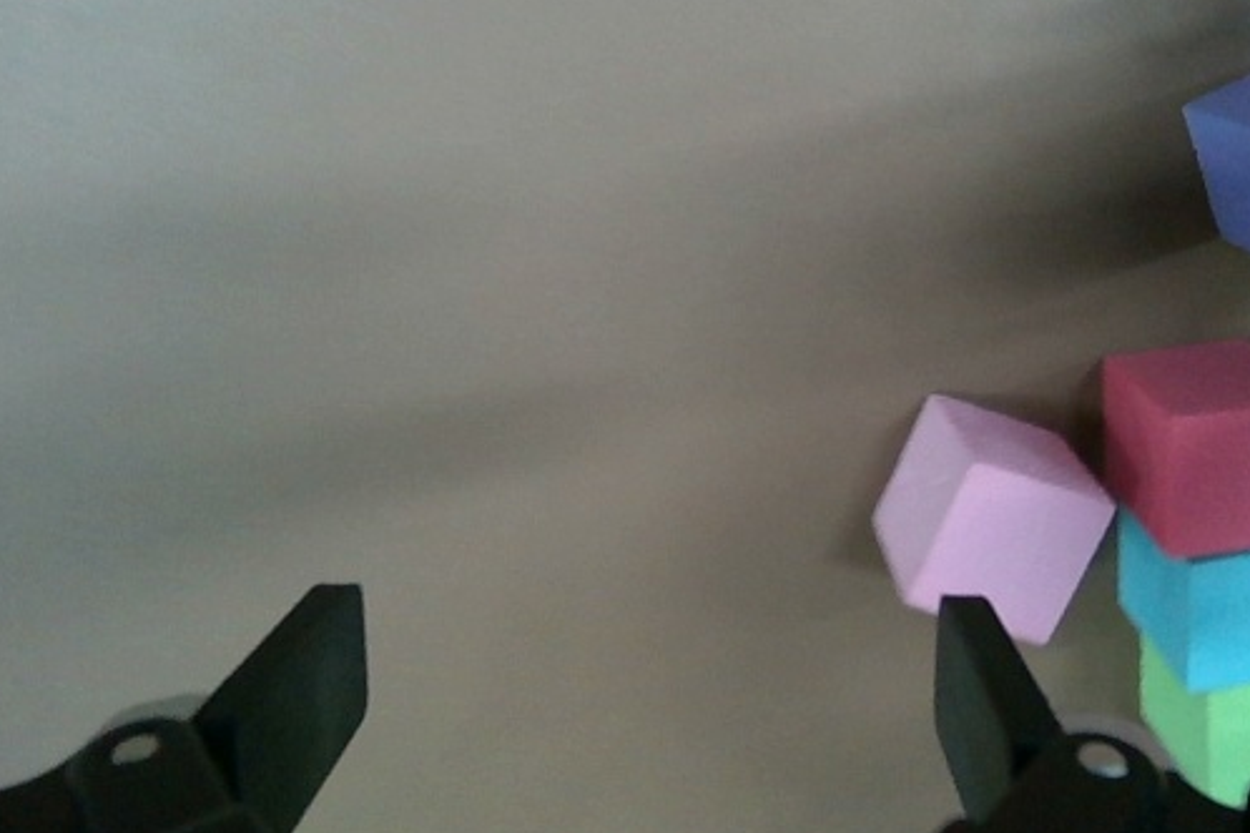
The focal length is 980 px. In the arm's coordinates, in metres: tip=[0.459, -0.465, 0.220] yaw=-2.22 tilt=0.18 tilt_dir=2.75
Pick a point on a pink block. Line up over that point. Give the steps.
Pink block: pixel (992, 513)
Going straight down, the gripper lands at: (658, 283)
Offset right in the picture: about 0.119 m
Offset up in the picture: about -0.074 m
Picture right, in the arm's axes = (cos(yaw), sin(yaw)) = (cos(-2.22), sin(-2.22)) = (-0.605, -0.797)
Picture up, in the arm's axes = (-sin(yaw), cos(yaw)) = (0.797, -0.605)
Move = offset right * picture right + offset up * picture up = 0.119 * (-0.605, -0.797) + (-0.074) * (0.797, -0.605) = (-0.131, -0.050) m
New position = tip + move = (0.459, -0.465) + (-0.131, -0.050) = (0.328, -0.515) m
Length of the move = sqrt((-0.131)^2 + (-0.050)^2) = 0.140 m
Lined up before the move (within 0.02 m)? 0.140 >= 0.02, so no
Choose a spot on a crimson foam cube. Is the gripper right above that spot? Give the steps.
Crimson foam cube: pixel (1221, 427)
Going straight down, the gripper lands at: (658, 283)
Offset right in the picture: about 0.201 m
Offset up in the picture: about -0.045 m
Picture right, in the arm's axes = (cos(yaw), sin(yaw)) = (cos(-2.22), sin(-2.22)) = (-0.605, -0.797)
Picture up, in the arm's axes = (-sin(yaw), cos(yaw)) = (0.797, -0.605)
Move = offset right * picture right + offset up * picture up = 0.201 * (-0.605, -0.797) + (-0.045) * (0.797, -0.605) = (-0.157, -0.133) m
New position = tip + move = (0.459, -0.465) + (-0.157, -0.133) = (0.302, -0.598) m
Length of the move = sqrt((-0.157)^2 + (-0.133)^2) = 0.206 m
Lined up (within 0.02 m)? 0.206 >= 0.02, so no
